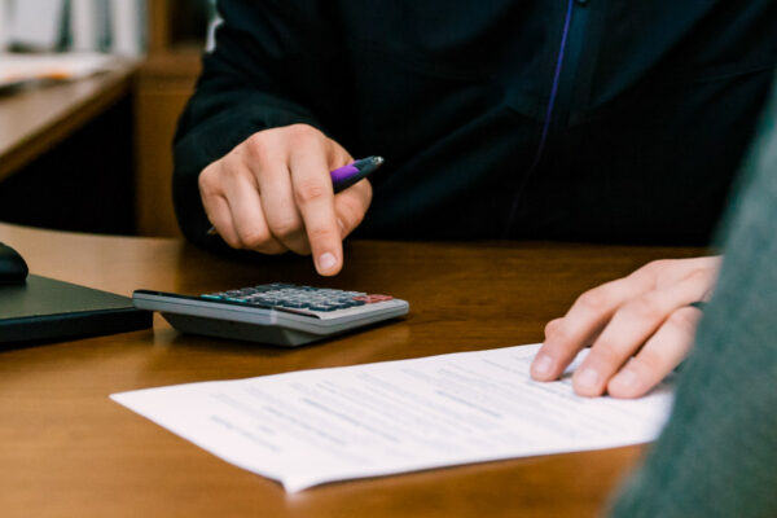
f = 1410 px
Whats the length of the calculator near <272, 311>
I need it in cm. Digits only. 15.9
How much does the paper document near <395, 418> measure along its longest side? I need it in cm. Digits only. 26.7
For the pen near <345, 176> and the paper document near <395, 418>, whose distance to the camera is larger? pen
